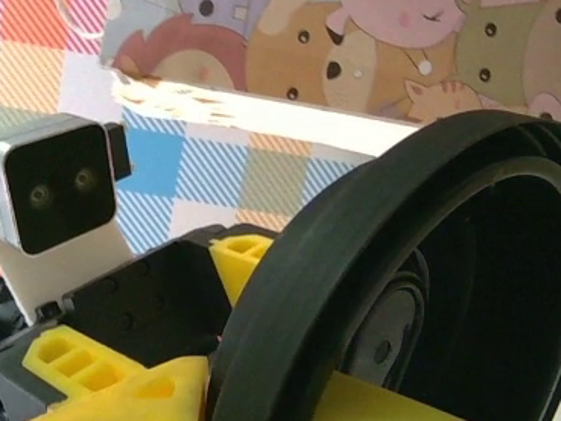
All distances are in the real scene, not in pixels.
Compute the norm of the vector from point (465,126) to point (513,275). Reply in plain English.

Point (513,275) lies at a distance from point (465,126) of about 54 millimetres.

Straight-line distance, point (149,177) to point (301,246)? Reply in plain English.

Between point (149,177) and point (301,246), the distance is 757 millimetres.

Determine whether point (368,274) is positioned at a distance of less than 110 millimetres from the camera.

yes

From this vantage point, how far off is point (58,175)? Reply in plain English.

The distance between the lens and point (58,175) is 202 millimetres.

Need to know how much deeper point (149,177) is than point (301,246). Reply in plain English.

Point (149,177) sits deeper in the scene than point (301,246), by 733 millimetres.

